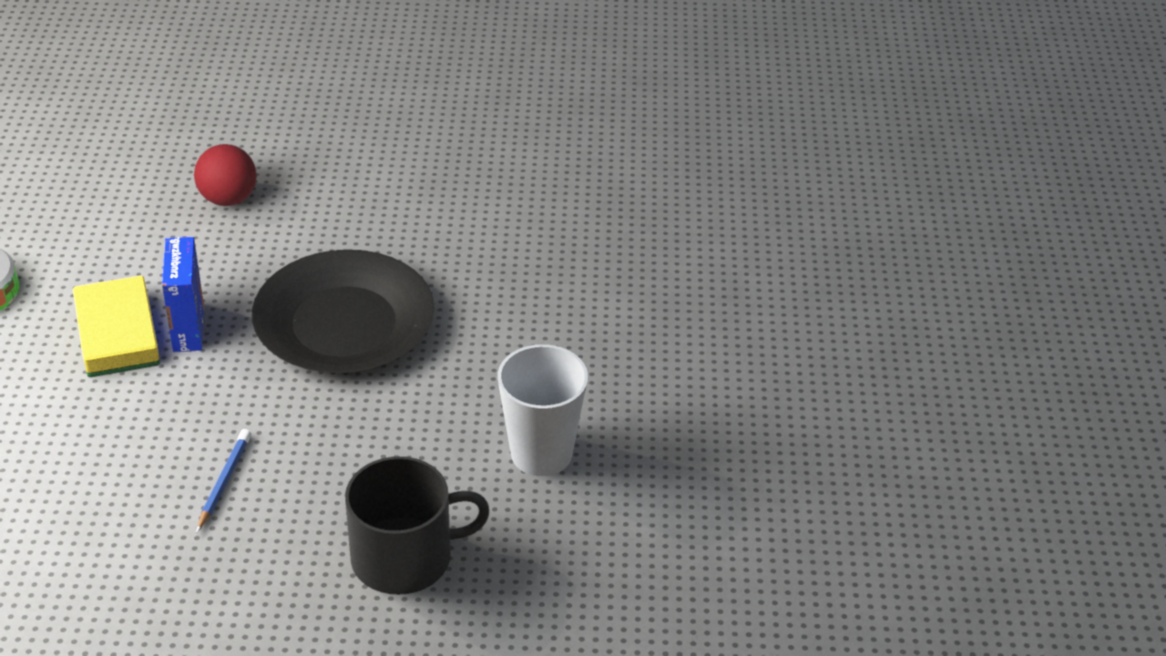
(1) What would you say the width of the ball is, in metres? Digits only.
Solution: 0.07
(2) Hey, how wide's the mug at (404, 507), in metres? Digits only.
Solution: 0.12
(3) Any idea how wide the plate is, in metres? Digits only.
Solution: 0.18
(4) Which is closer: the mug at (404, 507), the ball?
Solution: mug
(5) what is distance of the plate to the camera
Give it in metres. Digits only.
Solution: 2.02
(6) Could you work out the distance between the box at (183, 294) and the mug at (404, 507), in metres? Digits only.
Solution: 0.32
